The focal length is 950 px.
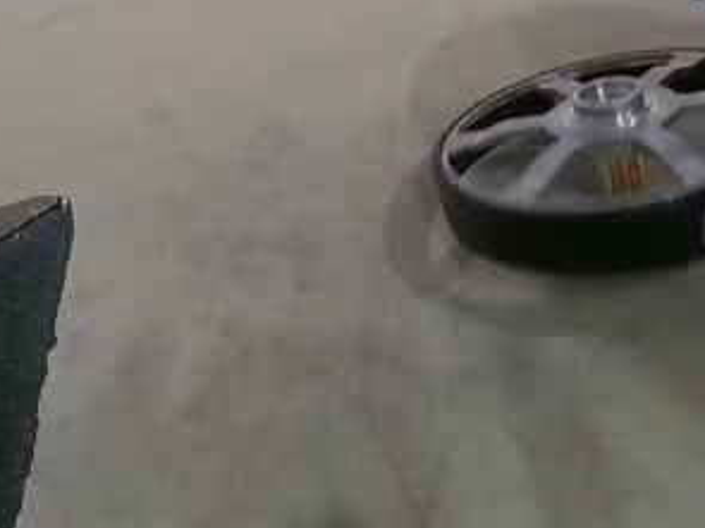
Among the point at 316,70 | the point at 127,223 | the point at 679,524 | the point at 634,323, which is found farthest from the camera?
the point at 316,70

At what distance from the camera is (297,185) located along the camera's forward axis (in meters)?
0.237

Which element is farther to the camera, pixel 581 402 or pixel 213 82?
pixel 213 82

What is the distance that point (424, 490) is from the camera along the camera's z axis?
172mm

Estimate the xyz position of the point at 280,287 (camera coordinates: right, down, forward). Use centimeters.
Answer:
(-1.6, 0.5, 21.1)

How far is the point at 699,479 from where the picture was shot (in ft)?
0.549

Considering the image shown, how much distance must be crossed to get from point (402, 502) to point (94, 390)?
6.9cm

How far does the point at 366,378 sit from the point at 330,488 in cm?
2.5

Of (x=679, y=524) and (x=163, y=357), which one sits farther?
(x=163, y=357)

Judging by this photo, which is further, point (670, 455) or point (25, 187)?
point (25, 187)

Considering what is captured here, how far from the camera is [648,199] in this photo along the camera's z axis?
6.94 inches

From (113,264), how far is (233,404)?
2.14 inches

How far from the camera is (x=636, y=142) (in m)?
0.192

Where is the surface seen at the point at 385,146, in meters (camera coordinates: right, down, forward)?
(0.009, -0.030, 0.243)

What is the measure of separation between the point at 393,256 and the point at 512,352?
3.7cm

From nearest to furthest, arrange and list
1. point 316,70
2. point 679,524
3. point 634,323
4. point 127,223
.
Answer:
point 679,524 → point 634,323 → point 127,223 → point 316,70

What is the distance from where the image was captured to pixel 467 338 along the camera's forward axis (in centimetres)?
19.6

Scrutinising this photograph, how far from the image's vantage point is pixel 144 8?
0.311 metres

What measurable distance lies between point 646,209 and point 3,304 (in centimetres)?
12.5

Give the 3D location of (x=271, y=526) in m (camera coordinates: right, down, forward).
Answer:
(-0.014, 0.046, 0.170)

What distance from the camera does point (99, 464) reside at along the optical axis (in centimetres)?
18.3

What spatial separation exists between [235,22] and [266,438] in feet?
0.524

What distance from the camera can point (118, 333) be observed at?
0.679ft
